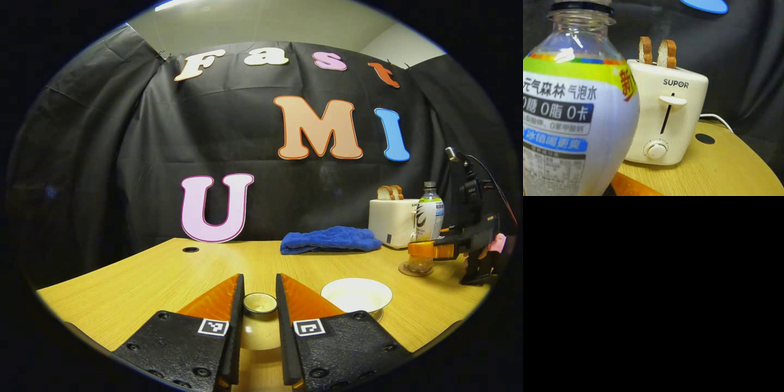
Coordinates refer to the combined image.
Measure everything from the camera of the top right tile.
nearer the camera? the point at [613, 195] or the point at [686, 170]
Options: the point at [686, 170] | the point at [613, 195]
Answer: the point at [613, 195]
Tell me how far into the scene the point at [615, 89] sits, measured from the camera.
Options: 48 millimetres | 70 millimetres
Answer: 70 millimetres
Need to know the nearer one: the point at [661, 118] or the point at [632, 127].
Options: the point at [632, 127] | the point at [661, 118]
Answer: the point at [632, 127]
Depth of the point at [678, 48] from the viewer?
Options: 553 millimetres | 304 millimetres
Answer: 553 millimetres
